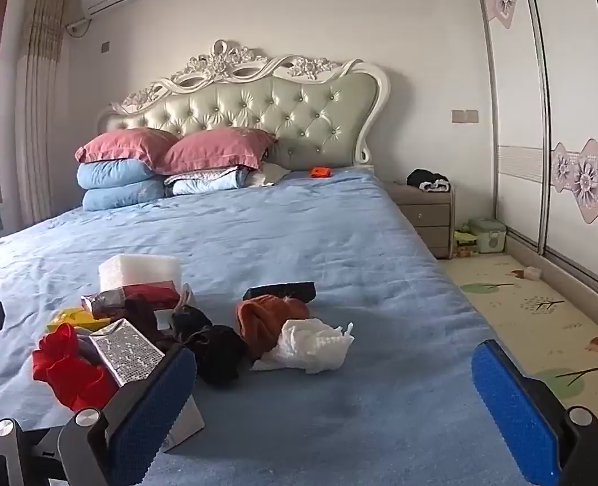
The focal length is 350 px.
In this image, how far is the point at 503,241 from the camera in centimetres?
188.6

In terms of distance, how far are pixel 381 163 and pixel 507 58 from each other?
1096mm

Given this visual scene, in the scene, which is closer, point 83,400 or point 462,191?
point 83,400

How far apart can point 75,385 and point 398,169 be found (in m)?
2.179

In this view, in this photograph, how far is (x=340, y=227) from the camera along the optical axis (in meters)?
0.735

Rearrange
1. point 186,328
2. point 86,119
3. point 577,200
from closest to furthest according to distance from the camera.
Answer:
point 186,328 → point 577,200 → point 86,119

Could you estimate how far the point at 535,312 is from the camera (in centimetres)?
116.9

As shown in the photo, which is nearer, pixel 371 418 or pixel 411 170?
pixel 371 418

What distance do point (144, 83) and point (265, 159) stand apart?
45.31 inches

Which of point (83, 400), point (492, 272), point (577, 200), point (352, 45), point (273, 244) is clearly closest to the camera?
point (83, 400)

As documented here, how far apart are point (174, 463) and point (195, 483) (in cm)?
2.4

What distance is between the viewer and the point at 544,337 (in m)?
0.991

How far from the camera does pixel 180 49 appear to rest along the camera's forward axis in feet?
6.781

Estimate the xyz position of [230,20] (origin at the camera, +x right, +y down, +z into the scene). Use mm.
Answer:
(-509, -1522, 1983)

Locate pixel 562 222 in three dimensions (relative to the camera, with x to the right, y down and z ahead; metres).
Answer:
(1.271, -0.107, 1.309)

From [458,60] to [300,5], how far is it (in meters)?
1.118

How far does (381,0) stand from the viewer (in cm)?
182.6

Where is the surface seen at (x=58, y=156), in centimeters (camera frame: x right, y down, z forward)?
(-186.7, -66.2, 211.1)

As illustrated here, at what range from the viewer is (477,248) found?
1.926m

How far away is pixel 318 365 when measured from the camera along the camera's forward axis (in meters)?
0.243

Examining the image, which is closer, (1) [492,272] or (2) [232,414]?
(2) [232,414]

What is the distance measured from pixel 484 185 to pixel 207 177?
177.2 cm

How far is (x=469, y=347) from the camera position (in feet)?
0.866
